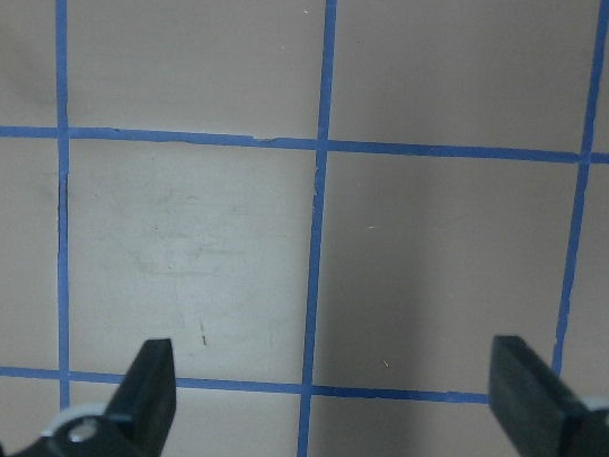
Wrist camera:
Prompt: How far do you reckon the spot at pixel [441, 438] is from the spot at pixel [293, 313], in centimetres?
Response: 19.1

Prompt: From the camera, how far is the spot at pixel [441, 438], in centimetres?
Response: 51.5

Prompt: Estimate the distance that separates the spot at pixel [577, 156] and the spot at pixel [294, 52]. Report lengths in centimetres.
Response: 27.4

Prompt: Would the spot at pixel [293, 313] be more than 100 cm from the camera in this shot? (yes/no)
Response: no

Prompt: How far is the spot at pixel [294, 52] from me, looking through this camera, in centimetres?
Response: 46.9

Prompt: What distance separates the spot at pixel [107, 52] from the camera, in centimetres?
Response: 46.5

